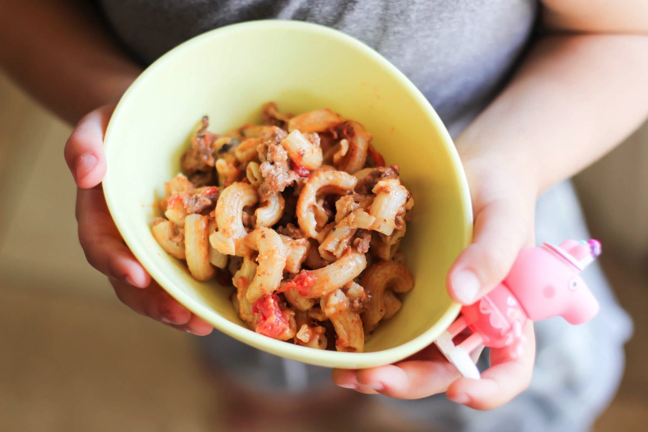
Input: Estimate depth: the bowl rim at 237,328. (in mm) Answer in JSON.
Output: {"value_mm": 217}
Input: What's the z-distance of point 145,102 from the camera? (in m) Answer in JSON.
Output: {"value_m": 0.25}
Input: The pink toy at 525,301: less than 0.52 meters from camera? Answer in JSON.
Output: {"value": true}
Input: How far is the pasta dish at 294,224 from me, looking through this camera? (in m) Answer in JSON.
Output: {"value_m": 0.26}
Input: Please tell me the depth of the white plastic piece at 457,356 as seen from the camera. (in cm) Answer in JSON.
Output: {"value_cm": 23}
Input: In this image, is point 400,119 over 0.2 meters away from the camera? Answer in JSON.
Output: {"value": true}
